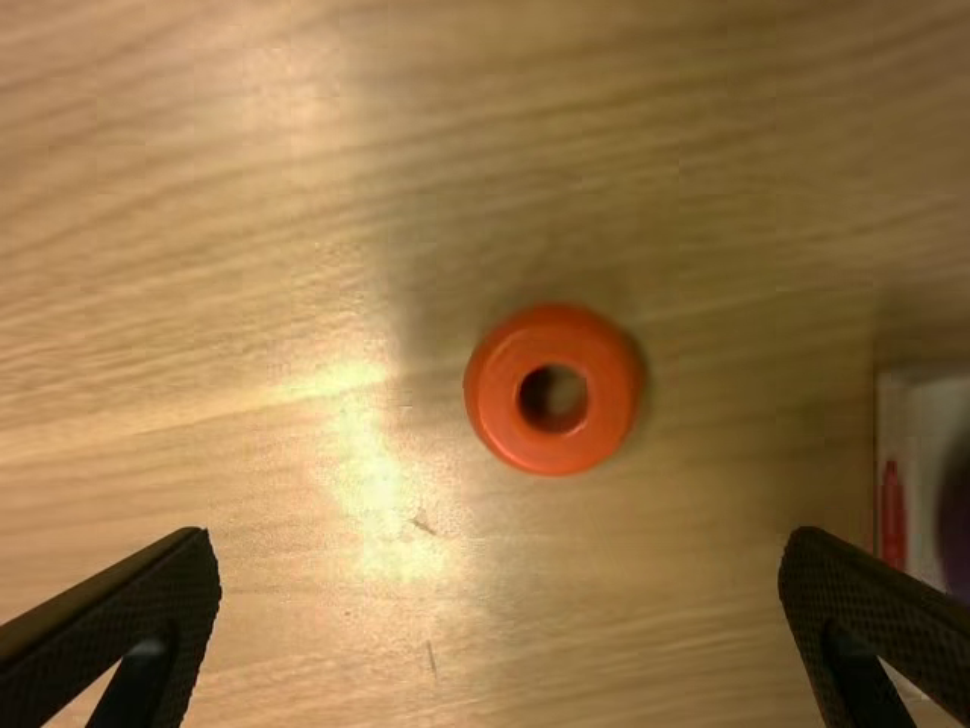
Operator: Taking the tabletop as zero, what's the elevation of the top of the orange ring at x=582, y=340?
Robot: Measured up from the tabletop, the highest point of the orange ring at x=582, y=340 is at 0.019 m.
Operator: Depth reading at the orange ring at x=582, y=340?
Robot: The camera is separated from the orange ring at x=582, y=340 by 0.138 m.
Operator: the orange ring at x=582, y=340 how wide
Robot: A grasp on the orange ring at x=582, y=340 requires a jaw opening of about 0.042 m.
